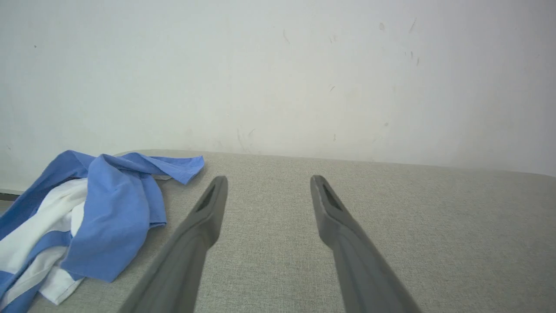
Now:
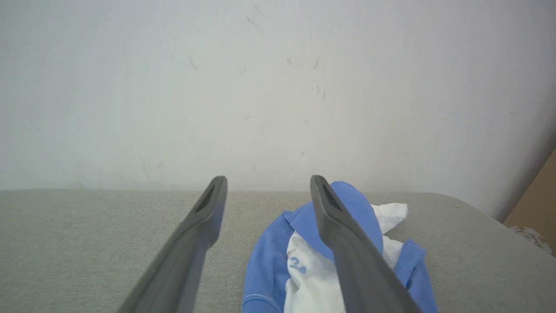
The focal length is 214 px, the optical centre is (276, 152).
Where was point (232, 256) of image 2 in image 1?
hidden
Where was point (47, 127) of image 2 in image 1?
[165, 99]
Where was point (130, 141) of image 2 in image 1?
[228, 111]
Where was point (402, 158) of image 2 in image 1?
[502, 133]
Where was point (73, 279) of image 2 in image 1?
hidden
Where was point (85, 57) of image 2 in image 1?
[194, 37]
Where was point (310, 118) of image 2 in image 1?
[398, 87]
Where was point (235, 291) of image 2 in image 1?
hidden
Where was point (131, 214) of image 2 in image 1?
[241, 170]
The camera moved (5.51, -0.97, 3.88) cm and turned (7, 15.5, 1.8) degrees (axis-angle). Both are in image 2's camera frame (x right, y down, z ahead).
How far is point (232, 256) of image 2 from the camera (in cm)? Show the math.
In image 1: hidden, so can't triangulate
Depth by eye ~ 26.3 cm
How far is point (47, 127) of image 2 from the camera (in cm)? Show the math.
In image 1: (165, 99)
Lens distortion: too large to triangulate
Depth by eye ~ 43.9 cm
